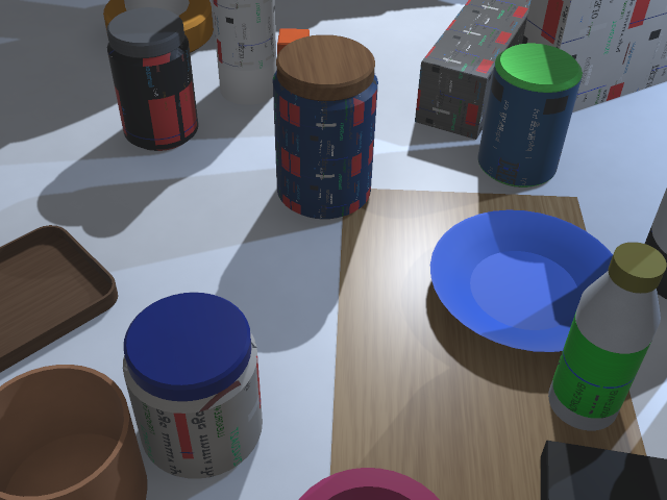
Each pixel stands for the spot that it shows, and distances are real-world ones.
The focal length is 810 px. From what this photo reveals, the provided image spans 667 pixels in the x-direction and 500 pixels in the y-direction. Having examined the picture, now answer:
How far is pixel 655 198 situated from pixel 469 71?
0.205 metres

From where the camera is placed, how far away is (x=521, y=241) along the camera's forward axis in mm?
679

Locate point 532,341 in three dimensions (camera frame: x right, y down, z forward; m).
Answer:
(0.146, 0.067, 0.594)

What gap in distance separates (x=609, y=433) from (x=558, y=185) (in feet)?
0.874

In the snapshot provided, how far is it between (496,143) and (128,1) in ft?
1.423

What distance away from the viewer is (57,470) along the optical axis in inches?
20.61

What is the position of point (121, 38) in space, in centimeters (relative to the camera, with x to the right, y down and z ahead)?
(-18.2, -18.2, 69.5)

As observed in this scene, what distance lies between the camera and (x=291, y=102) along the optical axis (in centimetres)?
62.6

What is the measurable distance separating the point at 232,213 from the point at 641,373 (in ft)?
1.171

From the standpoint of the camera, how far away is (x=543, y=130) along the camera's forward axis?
694 mm

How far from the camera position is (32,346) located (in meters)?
0.592

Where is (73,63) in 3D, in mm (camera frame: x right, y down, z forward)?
(-282, -203, 880)

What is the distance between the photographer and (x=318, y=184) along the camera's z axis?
26.45 inches

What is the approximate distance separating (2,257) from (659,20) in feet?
2.138

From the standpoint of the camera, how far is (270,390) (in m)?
0.577

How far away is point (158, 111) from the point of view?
735mm

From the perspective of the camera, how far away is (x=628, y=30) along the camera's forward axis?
0.789 metres

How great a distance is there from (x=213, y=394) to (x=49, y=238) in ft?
0.938
